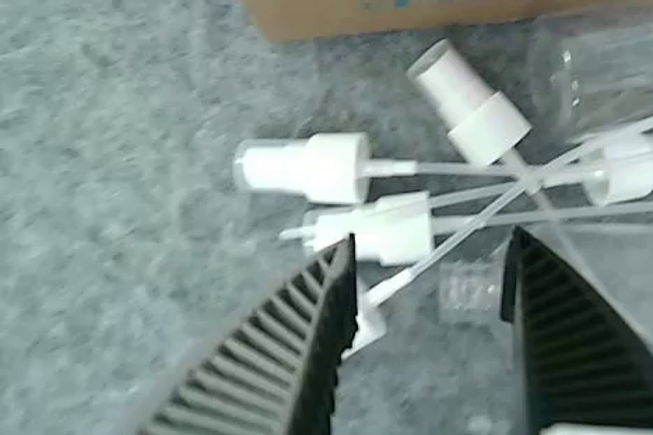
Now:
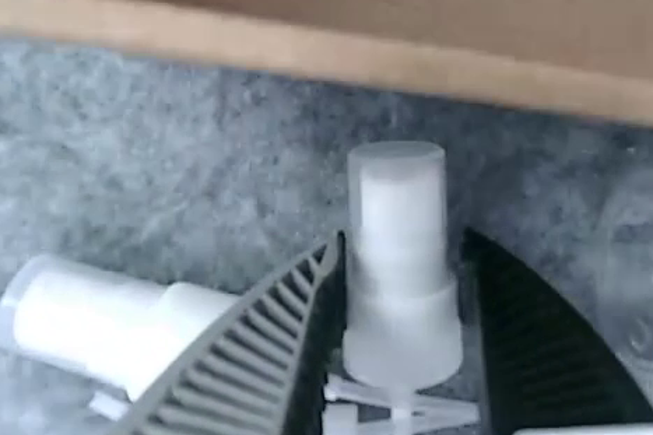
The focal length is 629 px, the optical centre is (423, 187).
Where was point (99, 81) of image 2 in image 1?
[257, 66]
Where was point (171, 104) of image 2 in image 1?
[295, 69]
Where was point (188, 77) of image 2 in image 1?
[301, 53]
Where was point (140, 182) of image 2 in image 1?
[286, 115]
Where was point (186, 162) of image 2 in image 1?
[308, 98]
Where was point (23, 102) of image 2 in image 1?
[219, 86]
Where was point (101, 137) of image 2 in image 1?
[262, 95]
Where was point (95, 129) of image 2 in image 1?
[258, 91]
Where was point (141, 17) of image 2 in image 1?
out of view
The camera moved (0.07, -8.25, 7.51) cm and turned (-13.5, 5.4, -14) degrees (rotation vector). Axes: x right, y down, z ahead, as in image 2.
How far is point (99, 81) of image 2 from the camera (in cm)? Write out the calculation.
In image 1: (257, 66)
Lens distortion: small
With the camera's turn undone = (257, 66) rotated by (13.5, -5.4, 14) degrees = (233, -153)
Parallax in y = -153 - 81 = -234 px
Pixels from centre = -153 - 187 = -340 px
Depth = (focal length * move down - pixels from centre * move ahead) / parallax = (629 * (-8.25) - (-340) * 7.51) / (-234) = (-5189.25 - (-2553.4)) / (-234) = -2635.85 / (-234) = 11.3 cm
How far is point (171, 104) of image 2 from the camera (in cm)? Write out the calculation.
In image 1: (295, 69)
Lens distortion: small
With the camera's turn undone = (295, 69) rotated by (13.5, -5.4, 14) degrees = (274, -137)
Parallax in y = -137 - 104 = -241 px
Pixels from centre = -137 - 187 = -324 px
Depth = (focal length * move down - pixels from centre * move ahead) / parallax = (629 * (-8.25) - (-324) * 7.51) / (-241) = (-5189.25 - (-2433.24)) / (-241) = -2756.01 / (-241) = 11.4 cm
